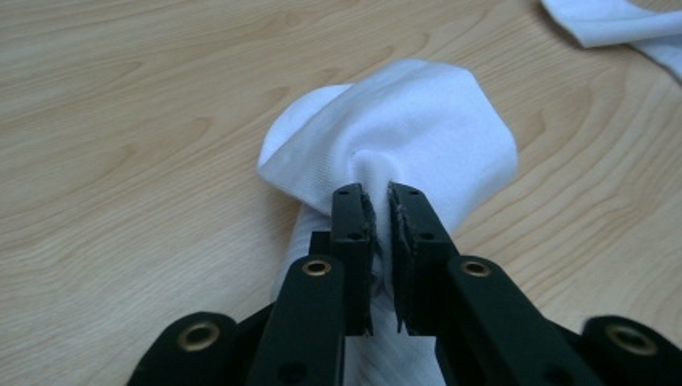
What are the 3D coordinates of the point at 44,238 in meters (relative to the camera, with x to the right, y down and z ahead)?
(-0.134, 0.020, 0.156)

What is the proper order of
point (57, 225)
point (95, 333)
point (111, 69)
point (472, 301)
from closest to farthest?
point (472, 301) < point (95, 333) < point (57, 225) < point (111, 69)

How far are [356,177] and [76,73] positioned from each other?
198 mm

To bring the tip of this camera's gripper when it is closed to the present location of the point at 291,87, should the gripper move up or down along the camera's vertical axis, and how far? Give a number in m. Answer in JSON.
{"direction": "up", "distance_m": 0.073}

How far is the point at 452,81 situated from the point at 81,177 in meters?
0.181

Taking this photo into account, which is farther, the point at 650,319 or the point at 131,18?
the point at 131,18

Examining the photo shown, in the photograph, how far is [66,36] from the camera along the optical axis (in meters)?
0.220

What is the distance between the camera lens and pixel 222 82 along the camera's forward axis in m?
0.213

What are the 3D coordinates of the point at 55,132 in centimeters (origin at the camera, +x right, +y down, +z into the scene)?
(-15.2, -3.2, 18.4)

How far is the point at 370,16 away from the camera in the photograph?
25.9 centimetres

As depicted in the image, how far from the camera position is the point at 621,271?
173mm

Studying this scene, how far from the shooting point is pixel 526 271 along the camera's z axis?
0.169 meters

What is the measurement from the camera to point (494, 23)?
270 millimetres

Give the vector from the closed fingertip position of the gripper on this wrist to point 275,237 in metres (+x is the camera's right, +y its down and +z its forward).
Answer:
(-0.041, 0.013, 0.053)

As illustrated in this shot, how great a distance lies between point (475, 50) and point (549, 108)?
0.066 m

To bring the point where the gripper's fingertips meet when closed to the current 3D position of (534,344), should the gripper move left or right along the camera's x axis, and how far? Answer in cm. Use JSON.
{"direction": "right", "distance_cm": 2.0}

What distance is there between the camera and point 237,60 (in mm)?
224

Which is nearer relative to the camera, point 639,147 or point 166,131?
point 166,131

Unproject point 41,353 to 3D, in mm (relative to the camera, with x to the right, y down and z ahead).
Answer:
(-116, 62, 134)

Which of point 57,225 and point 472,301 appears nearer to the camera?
point 472,301

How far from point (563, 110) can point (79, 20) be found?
324 mm

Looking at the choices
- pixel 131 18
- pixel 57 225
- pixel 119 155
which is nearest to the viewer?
pixel 57 225

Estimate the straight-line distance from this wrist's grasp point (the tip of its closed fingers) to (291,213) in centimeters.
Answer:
6.9

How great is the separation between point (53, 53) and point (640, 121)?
376 millimetres

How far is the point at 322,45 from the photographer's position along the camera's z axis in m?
0.239

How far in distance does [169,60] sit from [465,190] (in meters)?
0.198

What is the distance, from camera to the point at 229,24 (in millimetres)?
241
